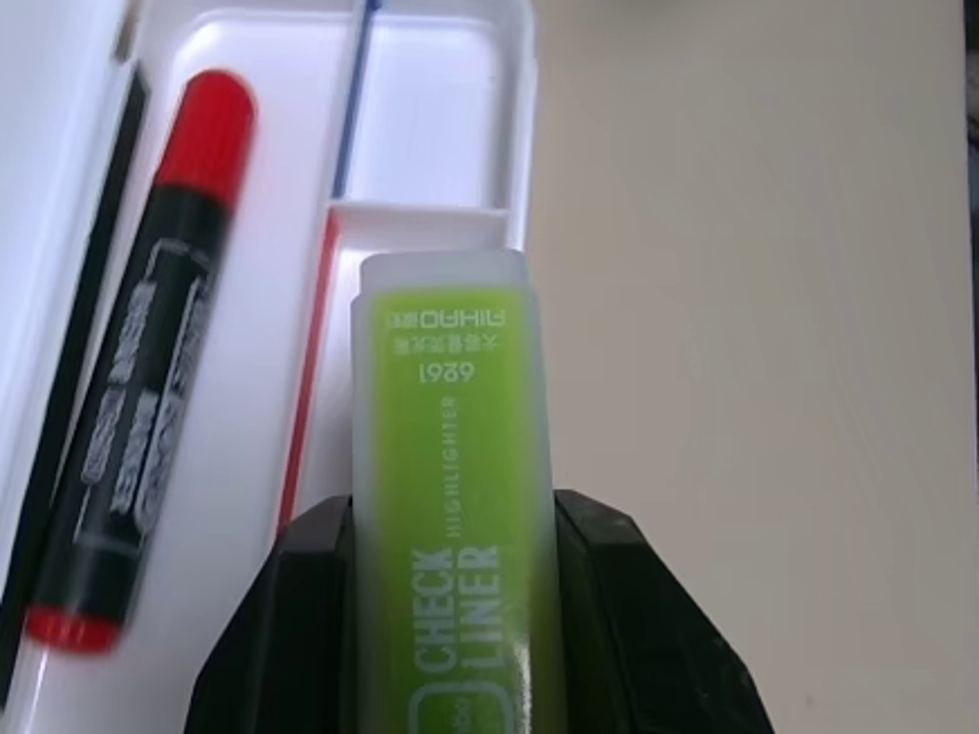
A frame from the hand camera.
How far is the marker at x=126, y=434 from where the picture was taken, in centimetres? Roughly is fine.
16cm
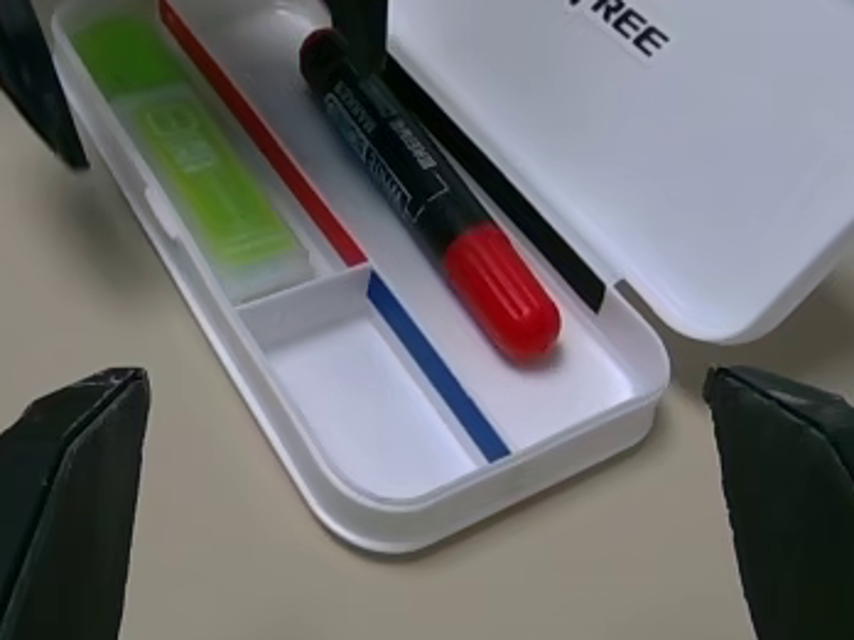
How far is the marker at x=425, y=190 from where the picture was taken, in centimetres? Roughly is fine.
24cm
